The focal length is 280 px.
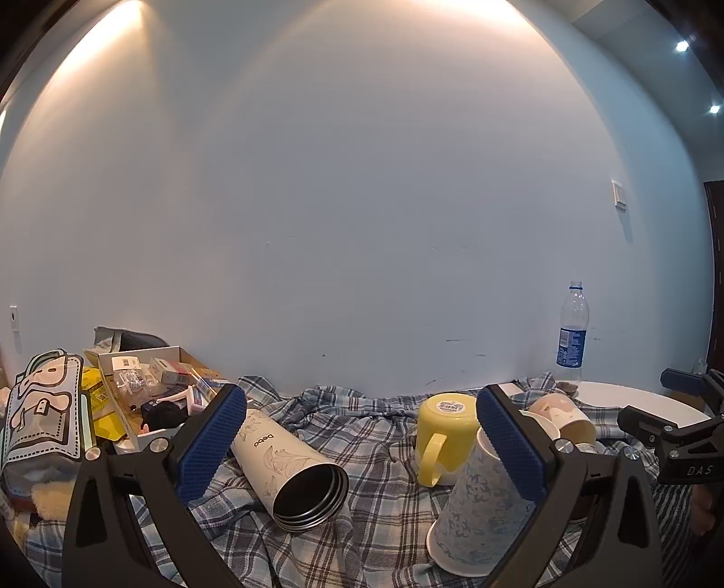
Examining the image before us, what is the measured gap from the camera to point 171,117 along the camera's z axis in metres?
0.41

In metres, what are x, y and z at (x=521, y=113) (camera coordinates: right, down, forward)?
(0.424, -0.506, 0.511)

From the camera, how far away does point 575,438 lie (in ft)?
0.75

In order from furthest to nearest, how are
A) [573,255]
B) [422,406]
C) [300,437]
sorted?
[573,255], [300,437], [422,406]

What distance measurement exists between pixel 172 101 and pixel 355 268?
1.980 feet

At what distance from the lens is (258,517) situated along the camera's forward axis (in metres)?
0.19

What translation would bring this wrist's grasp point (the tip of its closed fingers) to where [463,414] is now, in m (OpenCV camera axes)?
(0.113, 0.086, 0.145)

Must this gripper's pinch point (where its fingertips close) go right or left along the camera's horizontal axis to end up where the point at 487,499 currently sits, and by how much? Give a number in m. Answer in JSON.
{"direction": "right", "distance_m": 0.073}

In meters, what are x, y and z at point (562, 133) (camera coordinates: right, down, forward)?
(0.586, -0.500, 0.534)

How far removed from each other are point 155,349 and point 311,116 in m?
0.54

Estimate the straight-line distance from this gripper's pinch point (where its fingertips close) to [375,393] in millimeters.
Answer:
421

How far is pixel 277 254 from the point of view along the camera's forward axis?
477mm

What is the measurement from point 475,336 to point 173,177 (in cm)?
71.3

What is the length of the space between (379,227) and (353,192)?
8.3 cm

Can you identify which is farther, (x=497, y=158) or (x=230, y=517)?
(x=497, y=158)

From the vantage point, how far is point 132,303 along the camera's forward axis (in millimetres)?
438

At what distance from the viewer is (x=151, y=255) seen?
17.26 inches

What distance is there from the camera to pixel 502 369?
56.4 centimetres

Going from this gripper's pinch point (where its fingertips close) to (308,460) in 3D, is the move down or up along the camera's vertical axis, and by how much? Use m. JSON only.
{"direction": "down", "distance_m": 0.099}

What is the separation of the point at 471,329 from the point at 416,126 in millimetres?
440

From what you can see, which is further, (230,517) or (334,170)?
(334,170)

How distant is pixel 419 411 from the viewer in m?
0.30

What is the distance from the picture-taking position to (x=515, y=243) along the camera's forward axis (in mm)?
538

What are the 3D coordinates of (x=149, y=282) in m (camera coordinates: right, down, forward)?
(-0.429, -0.046, 0.442)

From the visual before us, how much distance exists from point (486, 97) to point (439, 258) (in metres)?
0.46

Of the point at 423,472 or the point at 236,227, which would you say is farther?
the point at 236,227

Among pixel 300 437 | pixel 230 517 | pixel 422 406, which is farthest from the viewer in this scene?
pixel 300 437
